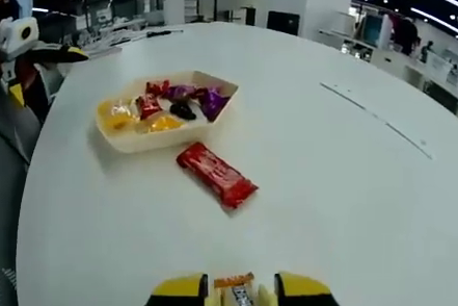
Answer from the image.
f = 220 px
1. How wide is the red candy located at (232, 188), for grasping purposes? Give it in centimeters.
Approximately 2.8 centimeters.
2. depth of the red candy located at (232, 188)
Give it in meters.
The red candy located at (232, 188) sits about 0.191 meters away.
